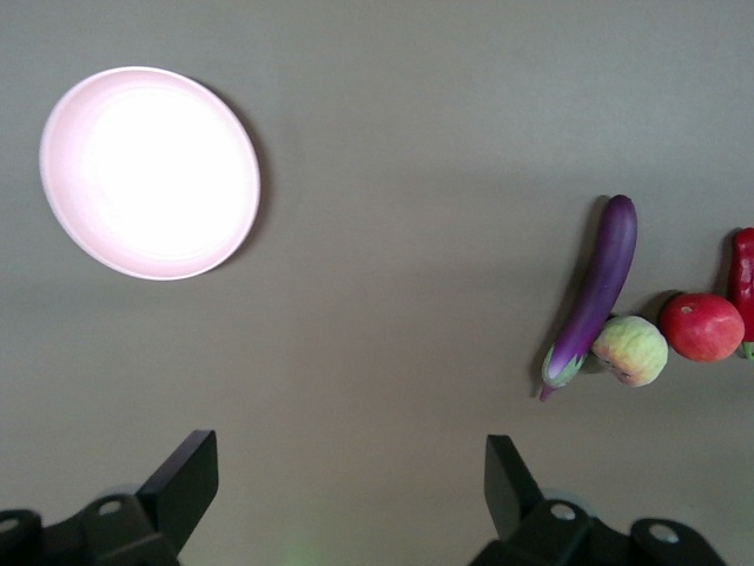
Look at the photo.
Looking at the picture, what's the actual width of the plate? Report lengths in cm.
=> 19.8 centimeters.
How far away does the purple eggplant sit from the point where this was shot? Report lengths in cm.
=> 48.9 centimeters.
